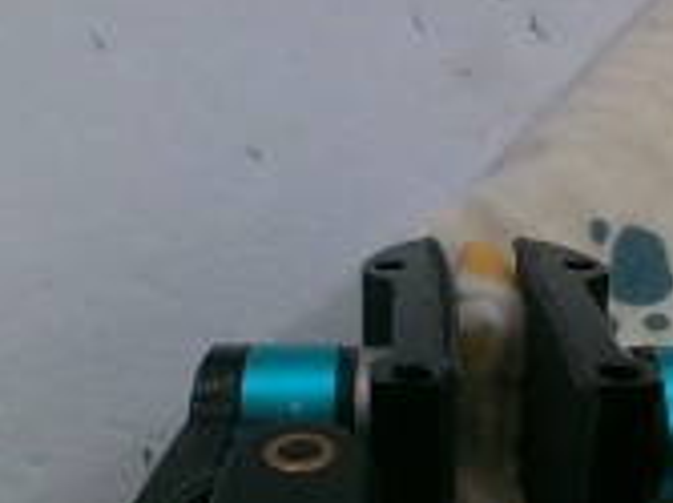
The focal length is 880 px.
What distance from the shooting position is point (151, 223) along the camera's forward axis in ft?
0.420

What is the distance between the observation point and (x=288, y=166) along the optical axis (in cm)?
13.4

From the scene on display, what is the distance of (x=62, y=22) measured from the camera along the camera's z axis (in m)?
0.144

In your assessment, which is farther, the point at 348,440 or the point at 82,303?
the point at 82,303

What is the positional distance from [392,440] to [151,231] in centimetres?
6.3

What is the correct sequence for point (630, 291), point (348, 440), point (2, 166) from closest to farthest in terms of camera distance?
1. point (348, 440)
2. point (630, 291)
3. point (2, 166)

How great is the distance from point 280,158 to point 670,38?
65mm

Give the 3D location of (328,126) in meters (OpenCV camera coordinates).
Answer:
(-0.001, -0.020, 0.138)

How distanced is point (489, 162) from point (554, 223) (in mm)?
25

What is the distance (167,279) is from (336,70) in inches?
1.79

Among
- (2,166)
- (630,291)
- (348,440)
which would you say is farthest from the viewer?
(2,166)

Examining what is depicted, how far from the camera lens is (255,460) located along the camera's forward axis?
0.070 metres

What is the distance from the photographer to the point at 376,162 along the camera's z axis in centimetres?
13.6

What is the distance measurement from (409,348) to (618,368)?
19 millimetres

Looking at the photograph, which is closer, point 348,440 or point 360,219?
point 348,440

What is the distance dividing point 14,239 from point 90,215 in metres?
0.011

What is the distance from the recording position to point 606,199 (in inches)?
4.62

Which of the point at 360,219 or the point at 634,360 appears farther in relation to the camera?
the point at 360,219

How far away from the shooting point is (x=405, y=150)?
0.451 feet

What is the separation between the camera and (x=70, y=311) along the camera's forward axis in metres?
0.121

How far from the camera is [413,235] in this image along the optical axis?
12.3 centimetres

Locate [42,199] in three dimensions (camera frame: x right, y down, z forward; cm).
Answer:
(-4.2, -0.7, 12.8)

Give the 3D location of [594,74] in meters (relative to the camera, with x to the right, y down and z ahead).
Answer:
(0.041, -0.028, 0.136)
